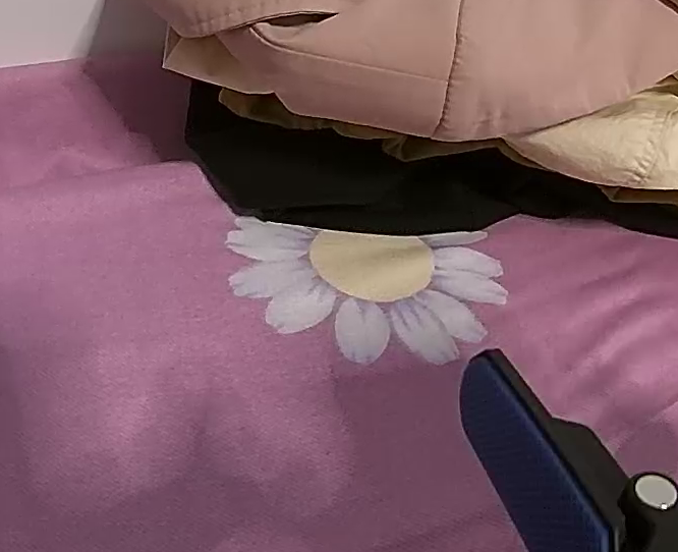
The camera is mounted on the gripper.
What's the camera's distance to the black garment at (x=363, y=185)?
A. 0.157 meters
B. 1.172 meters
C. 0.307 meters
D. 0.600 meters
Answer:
C.
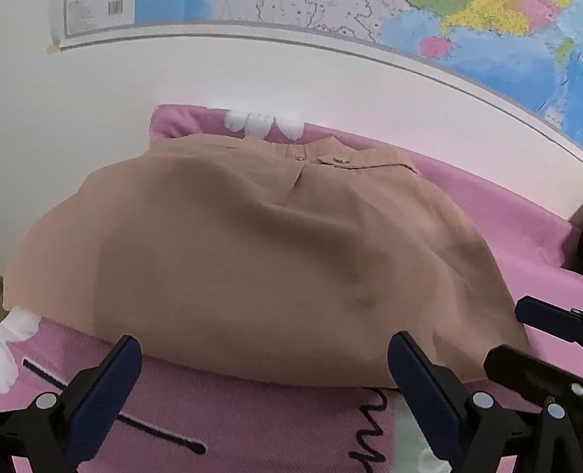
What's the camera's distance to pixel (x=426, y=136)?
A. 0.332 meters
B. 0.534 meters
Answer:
A.
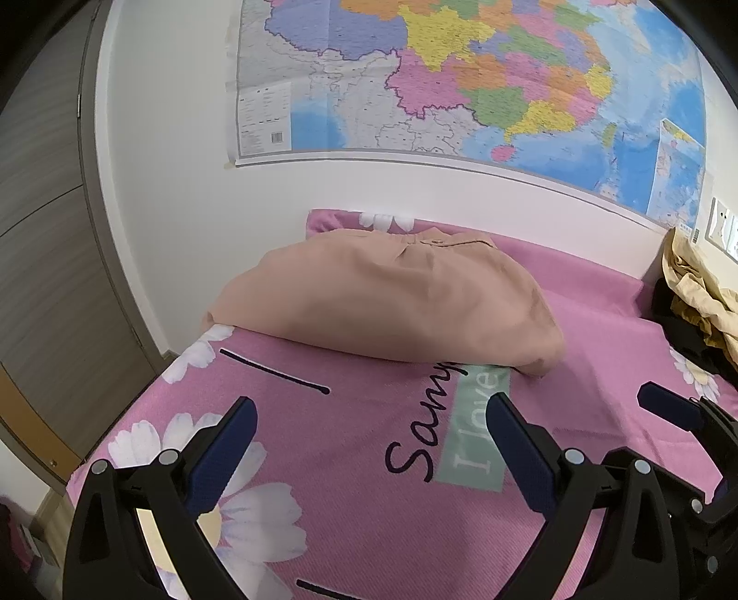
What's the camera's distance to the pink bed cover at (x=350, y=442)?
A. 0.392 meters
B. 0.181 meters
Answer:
B.
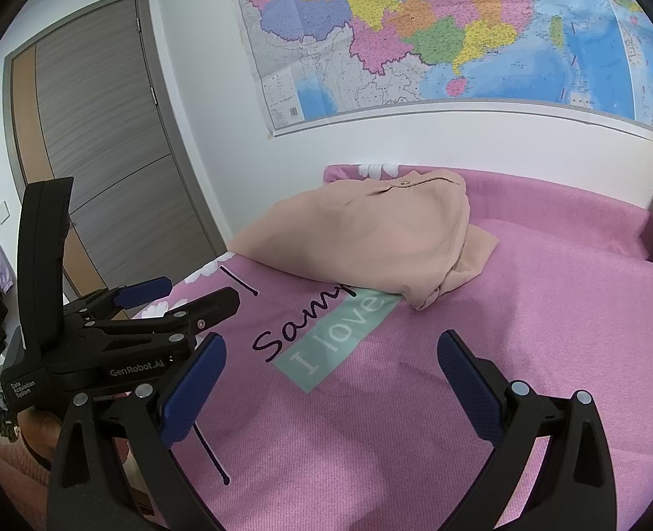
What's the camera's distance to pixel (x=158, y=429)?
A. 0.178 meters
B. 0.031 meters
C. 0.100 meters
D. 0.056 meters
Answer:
D.
